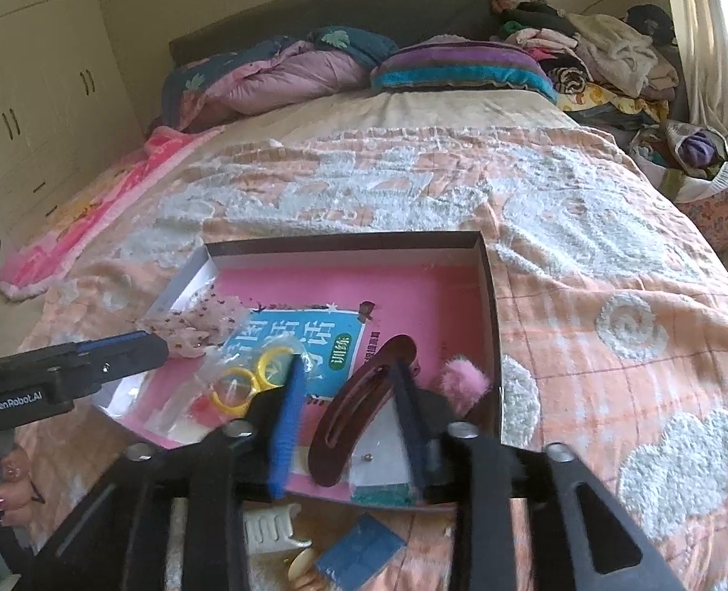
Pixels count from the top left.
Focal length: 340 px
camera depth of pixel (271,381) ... 0.226 metres
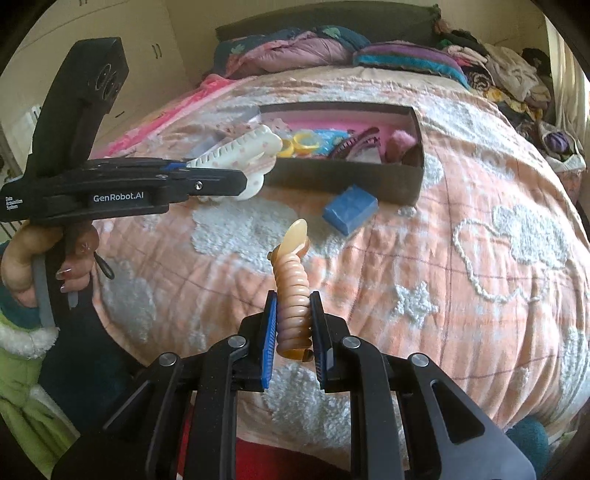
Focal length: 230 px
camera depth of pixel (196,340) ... 0.168 metres
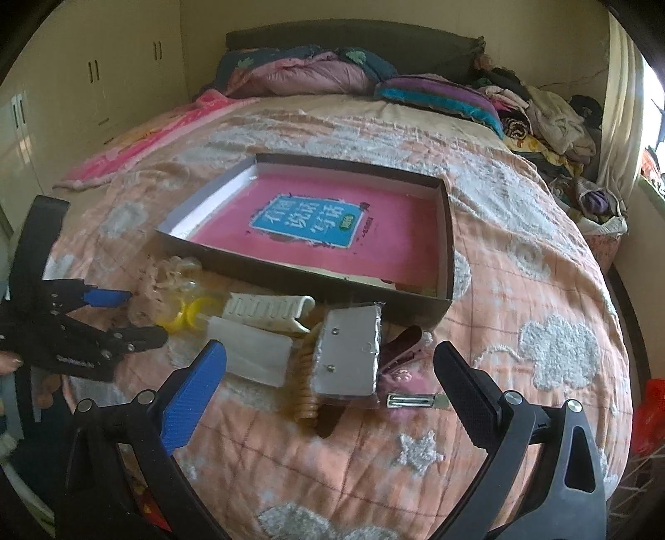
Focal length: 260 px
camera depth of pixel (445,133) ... 0.661 metres
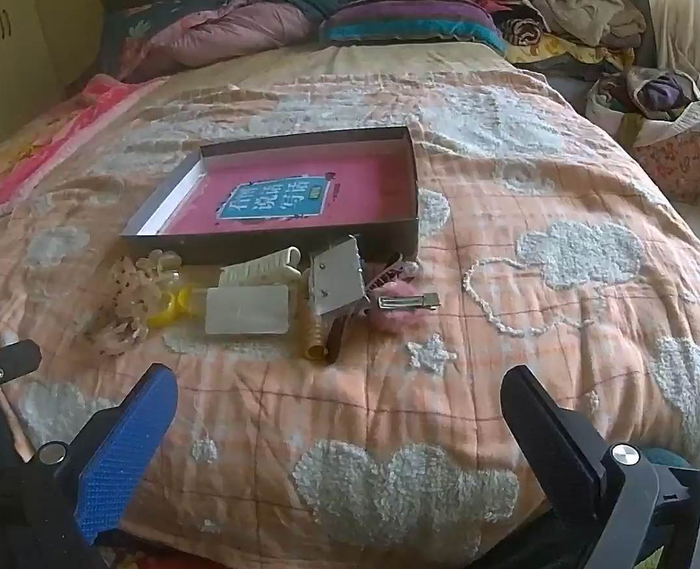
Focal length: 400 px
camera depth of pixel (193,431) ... 0.260 metres
